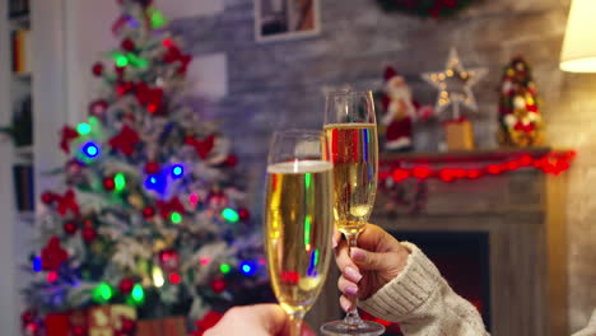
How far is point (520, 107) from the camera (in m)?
2.55
